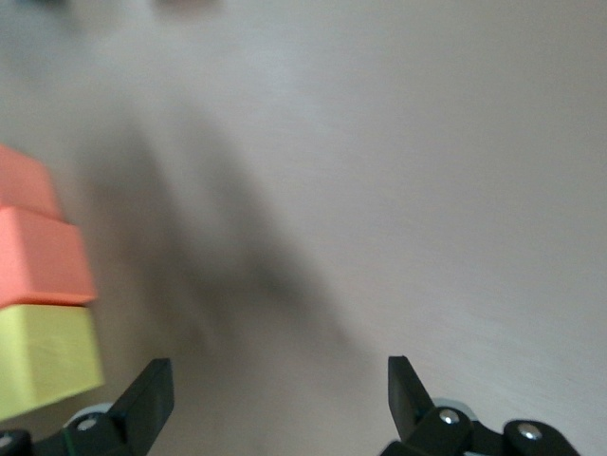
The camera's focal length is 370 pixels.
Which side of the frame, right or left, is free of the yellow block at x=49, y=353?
right
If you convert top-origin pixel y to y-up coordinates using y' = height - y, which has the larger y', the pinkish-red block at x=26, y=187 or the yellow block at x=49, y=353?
the pinkish-red block
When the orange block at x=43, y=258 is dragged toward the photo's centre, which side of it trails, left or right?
left
